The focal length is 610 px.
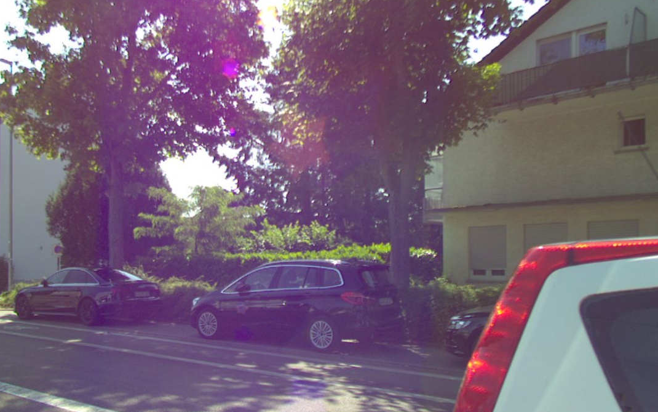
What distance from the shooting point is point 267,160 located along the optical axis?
42318mm

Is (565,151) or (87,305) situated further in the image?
(565,151)

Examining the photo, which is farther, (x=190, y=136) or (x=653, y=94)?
(x=190, y=136)

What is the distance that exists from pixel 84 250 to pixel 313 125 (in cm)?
1493

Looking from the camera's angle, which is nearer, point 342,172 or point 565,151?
point 565,151

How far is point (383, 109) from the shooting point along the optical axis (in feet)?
41.4

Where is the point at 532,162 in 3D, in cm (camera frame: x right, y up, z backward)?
(602, 125, -1984)

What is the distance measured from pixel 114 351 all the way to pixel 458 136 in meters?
7.61

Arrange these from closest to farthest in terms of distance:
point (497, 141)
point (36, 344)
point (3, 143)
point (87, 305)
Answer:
point (36, 344)
point (87, 305)
point (497, 141)
point (3, 143)

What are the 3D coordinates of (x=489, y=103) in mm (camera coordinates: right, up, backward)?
(3070, 1928, -12807)

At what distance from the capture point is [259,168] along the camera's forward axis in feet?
129

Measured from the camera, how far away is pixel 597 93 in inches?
693

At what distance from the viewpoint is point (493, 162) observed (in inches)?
813

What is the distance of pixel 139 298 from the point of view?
14565 mm

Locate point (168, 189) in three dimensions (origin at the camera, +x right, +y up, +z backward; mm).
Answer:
(-6978, 718, -26153)

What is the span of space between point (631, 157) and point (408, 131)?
836 cm

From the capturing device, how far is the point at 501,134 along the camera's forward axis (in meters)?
20.5

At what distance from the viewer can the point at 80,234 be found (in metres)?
24.5

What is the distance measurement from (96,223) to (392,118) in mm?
15655

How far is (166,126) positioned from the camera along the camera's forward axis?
62.2 feet

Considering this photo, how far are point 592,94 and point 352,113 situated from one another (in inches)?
325

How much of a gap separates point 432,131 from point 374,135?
1.36 m

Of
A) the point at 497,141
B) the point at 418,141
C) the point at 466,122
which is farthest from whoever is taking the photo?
the point at 497,141
